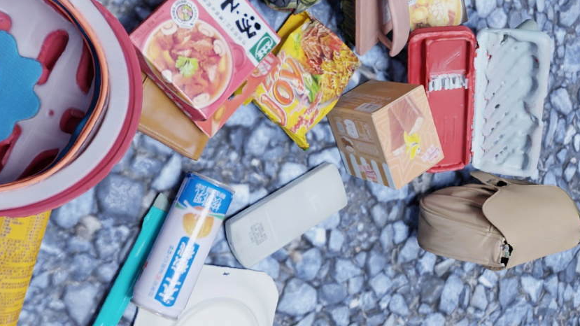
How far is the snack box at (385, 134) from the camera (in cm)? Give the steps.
Edge pixels: (367, 81), (406, 184)
Actual span ≈ 12.7 cm
Span in pixels = √((406 - 367)² + (184 - 81)²) = 110 px
Focal length ≈ 640 px
Depth = focal length × actual span / span in pixels = 640 × 12.7 / 110 = 73.9 cm
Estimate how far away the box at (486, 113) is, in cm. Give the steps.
Edge pixels: (525, 20), (525, 177)
Actual span ≈ 18.3 cm
Span in pixels = 177 - 20 = 157 px
Depth = focal length × actual span / span in pixels = 640 × 18.3 / 157 = 74.6 cm
